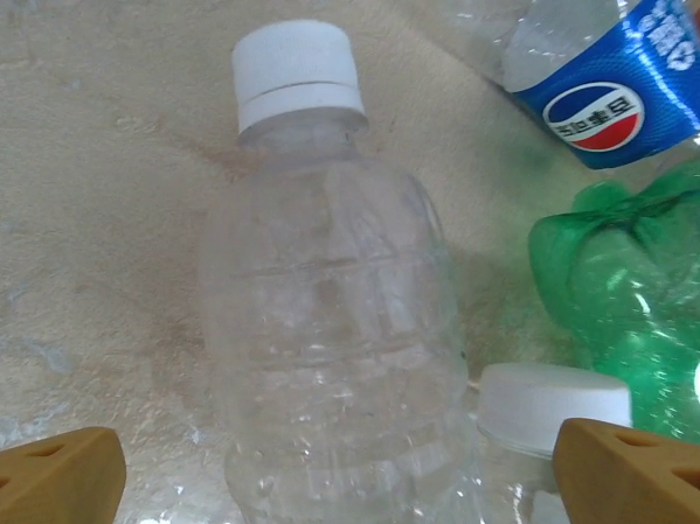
Input: Should the gripper move right or left so that it ends up closer to the blue label?
Output: Right.
Input: Which sideways direction should the gripper take to line up with the green bottle?
Output: Right.
Input: which way does the blue label move in the image to get to the green bottle, up or down?
Output: Down.
